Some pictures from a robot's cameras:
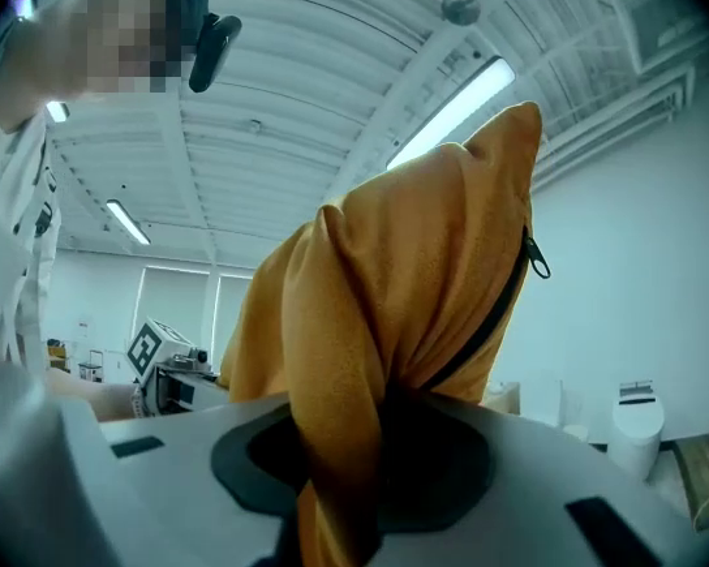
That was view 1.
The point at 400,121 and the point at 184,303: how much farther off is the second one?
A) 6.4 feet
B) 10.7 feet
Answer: A) 6.4 feet
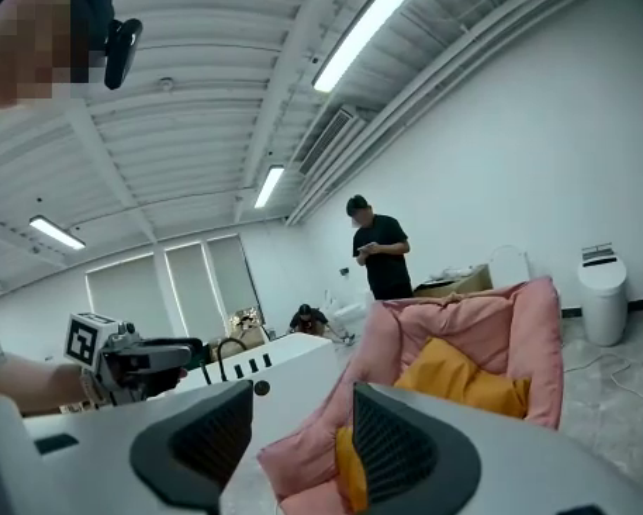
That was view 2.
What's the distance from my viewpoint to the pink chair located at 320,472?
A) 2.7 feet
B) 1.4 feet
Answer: B) 1.4 feet
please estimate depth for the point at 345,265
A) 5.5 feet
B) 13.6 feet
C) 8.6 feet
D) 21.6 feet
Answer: B) 13.6 feet
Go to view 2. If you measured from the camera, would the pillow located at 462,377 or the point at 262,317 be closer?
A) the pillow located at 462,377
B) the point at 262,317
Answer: A) the pillow located at 462,377
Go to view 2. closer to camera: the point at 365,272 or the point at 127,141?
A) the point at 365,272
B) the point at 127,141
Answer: B) the point at 127,141
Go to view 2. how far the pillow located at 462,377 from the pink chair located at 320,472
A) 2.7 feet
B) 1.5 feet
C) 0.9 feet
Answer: B) 1.5 feet
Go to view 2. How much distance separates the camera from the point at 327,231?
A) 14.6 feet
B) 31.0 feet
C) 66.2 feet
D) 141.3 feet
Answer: A) 14.6 feet
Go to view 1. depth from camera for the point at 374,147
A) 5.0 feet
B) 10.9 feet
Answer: A) 5.0 feet
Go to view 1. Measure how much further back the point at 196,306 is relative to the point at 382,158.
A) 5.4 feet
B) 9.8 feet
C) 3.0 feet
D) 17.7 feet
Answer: A) 5.4 feet
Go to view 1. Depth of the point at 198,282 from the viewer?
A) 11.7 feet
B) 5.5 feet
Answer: A) 11.7 feet
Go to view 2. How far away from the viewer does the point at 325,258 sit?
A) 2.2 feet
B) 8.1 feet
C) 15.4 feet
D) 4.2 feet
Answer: C) 15.4 feet
